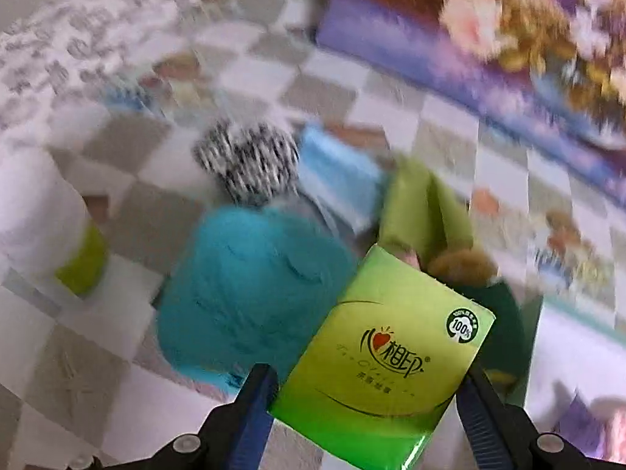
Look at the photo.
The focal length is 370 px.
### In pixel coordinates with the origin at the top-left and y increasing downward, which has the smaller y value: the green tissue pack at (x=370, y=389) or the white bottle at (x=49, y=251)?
the white bottle

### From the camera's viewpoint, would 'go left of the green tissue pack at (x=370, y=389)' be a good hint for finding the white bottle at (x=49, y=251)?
yes

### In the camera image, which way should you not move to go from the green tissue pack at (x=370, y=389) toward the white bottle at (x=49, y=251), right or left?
right

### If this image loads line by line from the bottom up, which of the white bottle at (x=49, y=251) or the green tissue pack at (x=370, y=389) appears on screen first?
the green tissue pack

